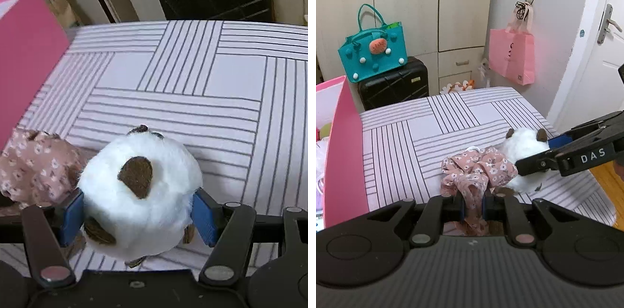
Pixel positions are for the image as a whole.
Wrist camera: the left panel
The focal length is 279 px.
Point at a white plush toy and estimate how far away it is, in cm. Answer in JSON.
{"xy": [138, 200], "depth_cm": 12.0}
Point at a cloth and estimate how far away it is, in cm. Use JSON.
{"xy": [32, 166], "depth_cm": 16.5}
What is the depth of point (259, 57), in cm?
25.5
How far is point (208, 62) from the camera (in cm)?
27.3
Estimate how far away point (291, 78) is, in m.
0.226
